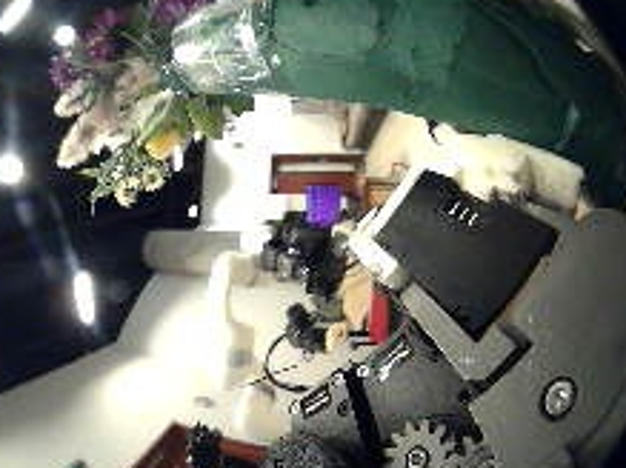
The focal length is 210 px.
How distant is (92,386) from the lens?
105.1 centimetres

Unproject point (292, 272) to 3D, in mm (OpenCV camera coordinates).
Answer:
(-29, 57, 315)

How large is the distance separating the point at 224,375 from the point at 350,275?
0.336m

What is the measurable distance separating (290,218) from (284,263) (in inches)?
3.31

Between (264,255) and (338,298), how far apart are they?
13.8cm

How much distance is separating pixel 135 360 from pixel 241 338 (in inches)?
95.38

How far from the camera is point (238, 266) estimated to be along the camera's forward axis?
0.407 metres

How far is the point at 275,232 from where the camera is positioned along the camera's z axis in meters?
0.365

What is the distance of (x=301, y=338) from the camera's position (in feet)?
0.933

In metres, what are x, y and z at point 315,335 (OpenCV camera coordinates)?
(0.007, 0.131, 0.266)

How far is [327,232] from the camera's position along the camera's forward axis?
12.32 inches

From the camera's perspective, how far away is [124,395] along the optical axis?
1151mm

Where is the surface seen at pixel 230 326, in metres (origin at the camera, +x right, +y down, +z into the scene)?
(-0.161, 0.186, 0.387)

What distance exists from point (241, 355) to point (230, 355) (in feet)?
0.085

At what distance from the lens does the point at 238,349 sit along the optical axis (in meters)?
0.385

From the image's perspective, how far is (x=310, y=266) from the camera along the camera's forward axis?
0.976ft

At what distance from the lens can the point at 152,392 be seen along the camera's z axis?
4.332 feet
